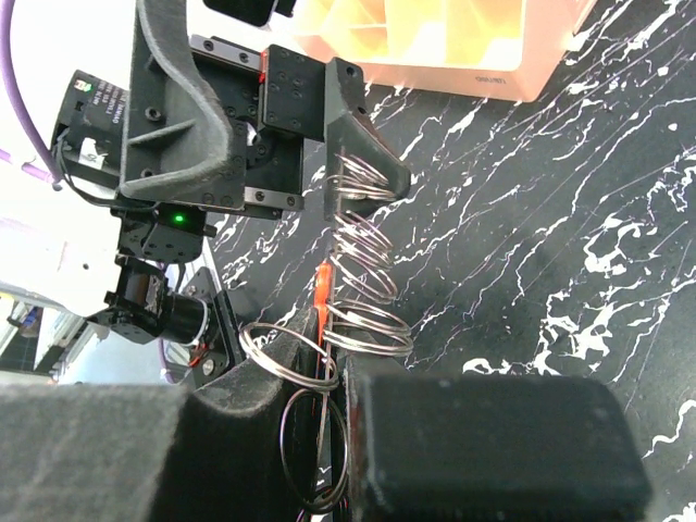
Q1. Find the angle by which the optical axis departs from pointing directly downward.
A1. 48°

